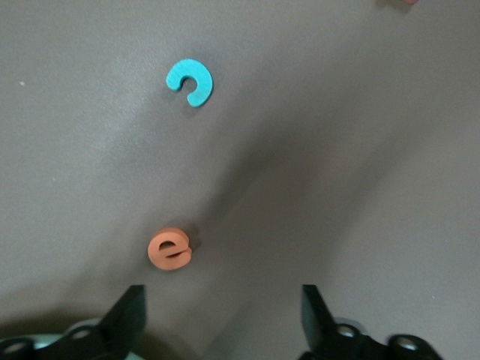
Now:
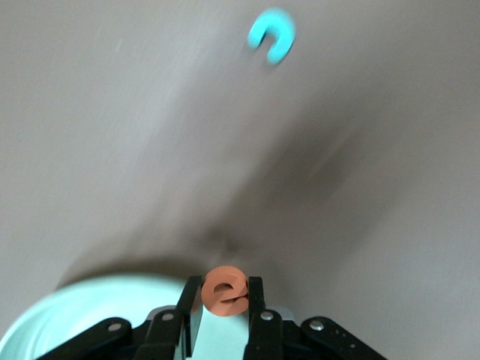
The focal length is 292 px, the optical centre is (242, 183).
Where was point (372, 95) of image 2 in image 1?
[294, 142]
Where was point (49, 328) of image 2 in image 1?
out of view
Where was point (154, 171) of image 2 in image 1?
[67, 215]
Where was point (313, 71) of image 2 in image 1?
[235, 117]
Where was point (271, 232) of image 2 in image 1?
[195, 277]
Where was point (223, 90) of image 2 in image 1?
[141, 133]
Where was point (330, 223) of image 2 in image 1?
[256, 267]
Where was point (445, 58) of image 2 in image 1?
[361, 110]
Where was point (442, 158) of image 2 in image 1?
[362, 203]
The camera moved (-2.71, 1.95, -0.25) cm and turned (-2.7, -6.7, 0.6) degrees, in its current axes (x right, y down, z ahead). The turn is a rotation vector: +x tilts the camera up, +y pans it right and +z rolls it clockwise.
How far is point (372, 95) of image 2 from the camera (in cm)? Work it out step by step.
Same point in image 1: (294, 142)
Lens distortion: small
Without the rotation = (294, 142) rotated by (2.7, 6.7, -0.6) degrees = (330, 126)
Parallax in x = 330 - 372 = -42 px
Pixels from centre = 330 - 242 = 88 px
Depth = (focal length * move right - pixels from centre * move ahead) / parallax = (292 * (-2.71) - 88 * (-0.25)) / (-42) = (-791.32 - (-22)) / (-42) = -769.32 / (-42) = 18.3 cm
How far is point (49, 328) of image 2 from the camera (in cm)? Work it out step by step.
Same point in image 1: out of view, so can't triangulate
Depth: about 20.1 cm
